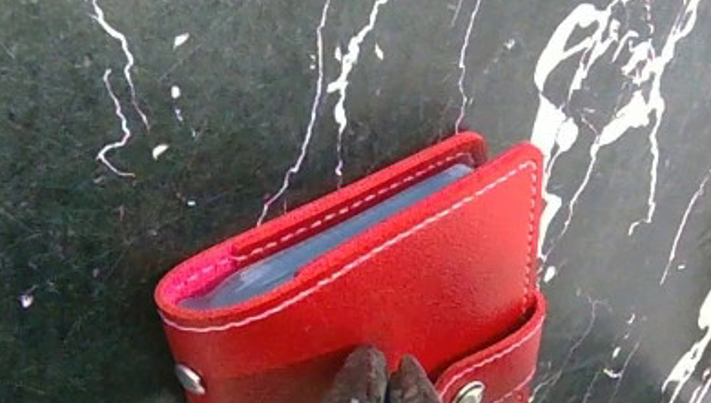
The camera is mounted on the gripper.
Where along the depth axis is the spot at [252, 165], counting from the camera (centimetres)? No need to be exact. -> 13 cm
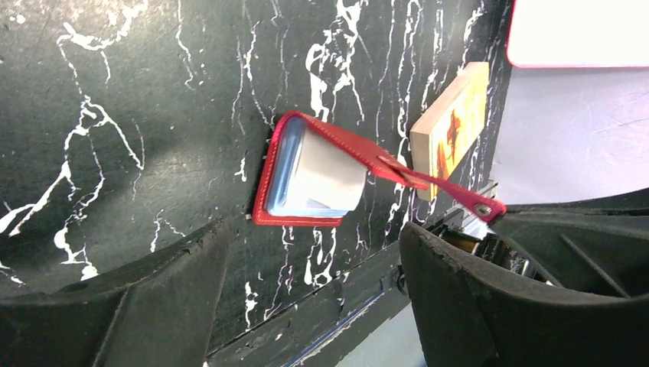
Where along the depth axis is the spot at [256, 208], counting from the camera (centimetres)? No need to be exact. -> 23 cm
